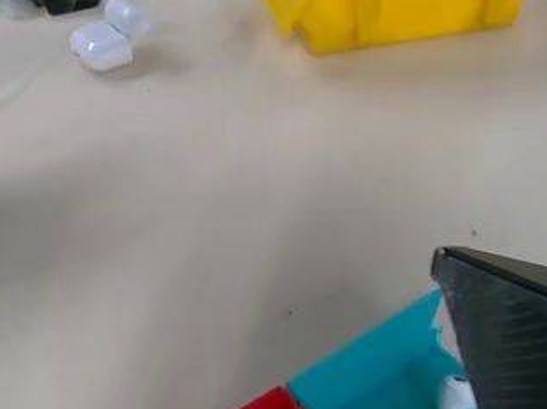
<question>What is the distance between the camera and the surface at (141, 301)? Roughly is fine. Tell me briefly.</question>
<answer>The surface at (141, 301) is at a depth of 31 centimeters.</answer>
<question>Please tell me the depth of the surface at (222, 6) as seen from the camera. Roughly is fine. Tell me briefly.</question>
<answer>Relative to the camera, the surface at (222, 6) sits at a depth of 57 centimeters.</answer>
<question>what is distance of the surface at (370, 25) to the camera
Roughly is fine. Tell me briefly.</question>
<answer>In this image, the depth of the surface at (370, 25) is roughly 48 centimeters.</answer>
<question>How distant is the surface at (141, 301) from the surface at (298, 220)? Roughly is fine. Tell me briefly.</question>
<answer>Taking depth into account, the surface at (298, 220) and the surface at (141, 301) are 9 centimeters apart.</answer>
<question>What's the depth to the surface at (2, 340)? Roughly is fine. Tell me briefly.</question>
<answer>The distance from the camera to the surface at (2, 340) is 29 centimeters.</answer>
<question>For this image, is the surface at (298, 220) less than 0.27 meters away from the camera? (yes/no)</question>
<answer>no</answer>
